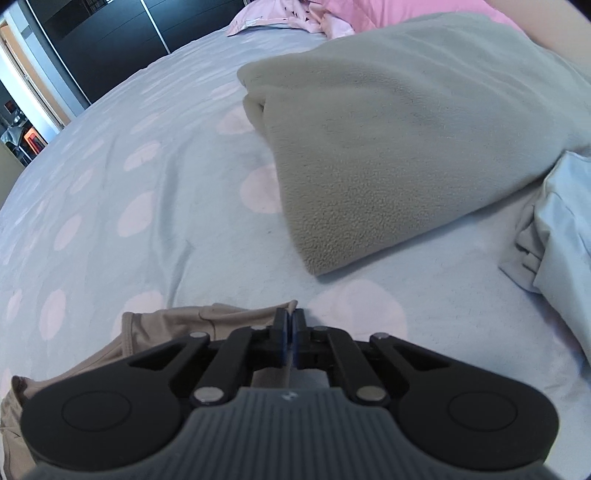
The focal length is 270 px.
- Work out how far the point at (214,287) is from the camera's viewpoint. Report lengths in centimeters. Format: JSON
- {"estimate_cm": 20.3}
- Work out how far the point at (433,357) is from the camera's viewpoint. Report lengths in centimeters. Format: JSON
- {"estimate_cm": 6.9}
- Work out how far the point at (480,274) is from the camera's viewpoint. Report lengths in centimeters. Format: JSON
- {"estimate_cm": 15.2}
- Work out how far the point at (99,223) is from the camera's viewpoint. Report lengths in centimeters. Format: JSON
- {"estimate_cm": 30.6}
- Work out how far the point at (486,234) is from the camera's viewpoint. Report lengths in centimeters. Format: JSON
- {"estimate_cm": 16.4}
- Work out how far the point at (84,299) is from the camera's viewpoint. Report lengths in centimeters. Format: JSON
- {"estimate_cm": 23.8}
